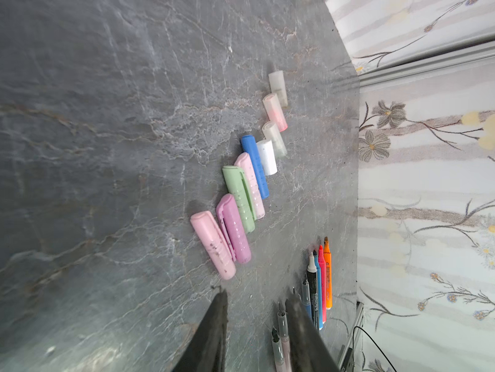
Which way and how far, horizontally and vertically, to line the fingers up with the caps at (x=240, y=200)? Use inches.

0.5 inches to the left, then 0.0 inches up.

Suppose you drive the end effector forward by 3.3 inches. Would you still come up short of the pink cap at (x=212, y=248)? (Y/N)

N.

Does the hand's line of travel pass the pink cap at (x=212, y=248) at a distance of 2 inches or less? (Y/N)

Y.

